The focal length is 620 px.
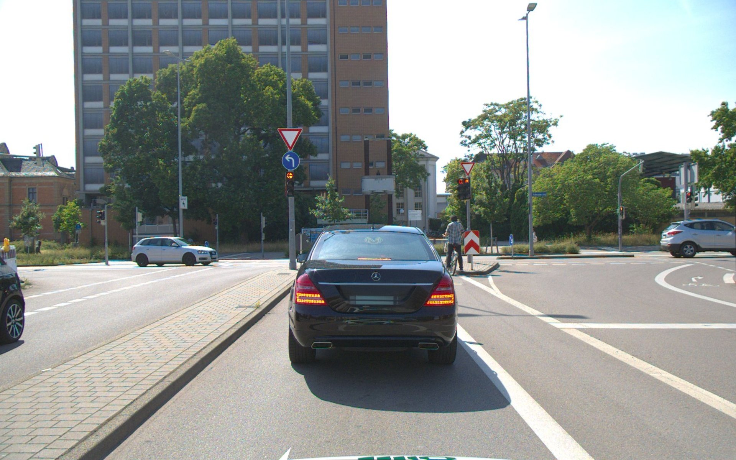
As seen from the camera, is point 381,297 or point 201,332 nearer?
point 381,297

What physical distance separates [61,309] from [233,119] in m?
48.2

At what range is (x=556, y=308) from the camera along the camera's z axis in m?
11.9

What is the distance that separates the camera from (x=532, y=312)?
1123 cm

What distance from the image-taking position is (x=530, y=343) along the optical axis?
26.8 feet

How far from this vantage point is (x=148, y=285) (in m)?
17.6

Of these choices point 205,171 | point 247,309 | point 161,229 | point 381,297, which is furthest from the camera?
point 161,229

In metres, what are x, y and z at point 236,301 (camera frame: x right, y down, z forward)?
(-2.60, 1.35, 11.70)

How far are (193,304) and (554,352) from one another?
6.61 meters

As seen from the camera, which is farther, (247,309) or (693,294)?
(693,294)

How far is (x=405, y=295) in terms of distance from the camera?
6011 mm

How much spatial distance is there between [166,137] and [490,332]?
2088 inches

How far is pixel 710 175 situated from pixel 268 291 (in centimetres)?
5507

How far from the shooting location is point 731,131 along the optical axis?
5446 cm

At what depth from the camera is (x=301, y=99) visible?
62.3 m

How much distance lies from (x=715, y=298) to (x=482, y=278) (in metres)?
6.39

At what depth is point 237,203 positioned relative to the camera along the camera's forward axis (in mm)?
57536

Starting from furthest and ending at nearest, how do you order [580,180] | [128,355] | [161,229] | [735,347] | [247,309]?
[161,229], [580,180], [247,309], [735,347], [128,355]

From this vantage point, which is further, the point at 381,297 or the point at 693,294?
the point at 693,294

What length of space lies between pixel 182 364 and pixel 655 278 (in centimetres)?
1561

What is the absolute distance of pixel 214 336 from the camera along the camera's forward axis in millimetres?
7971

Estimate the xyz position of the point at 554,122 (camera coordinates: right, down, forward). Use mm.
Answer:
(21864, -12018, 75177)

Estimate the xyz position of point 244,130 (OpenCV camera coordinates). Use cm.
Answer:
(-1525, -1077, 7299)
